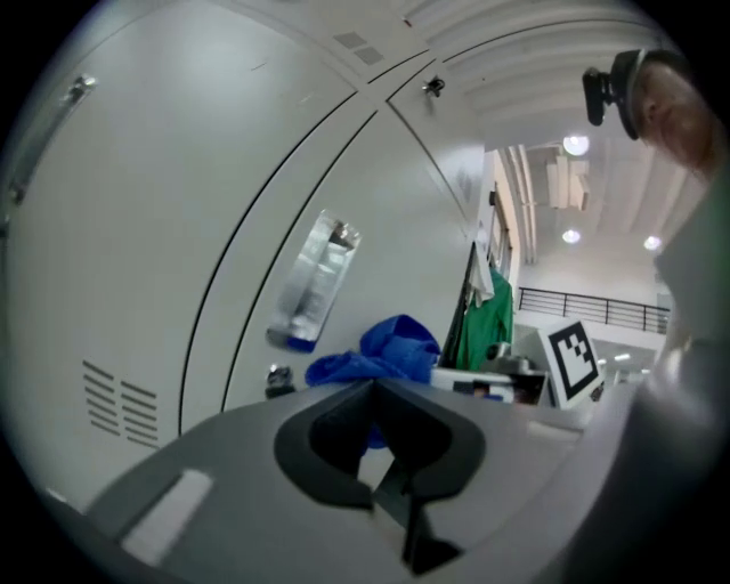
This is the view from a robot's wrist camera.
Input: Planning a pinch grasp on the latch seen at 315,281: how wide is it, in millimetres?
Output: Approx. 41 millimetres
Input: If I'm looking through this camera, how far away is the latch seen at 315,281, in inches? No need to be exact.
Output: Approx. 5 inches
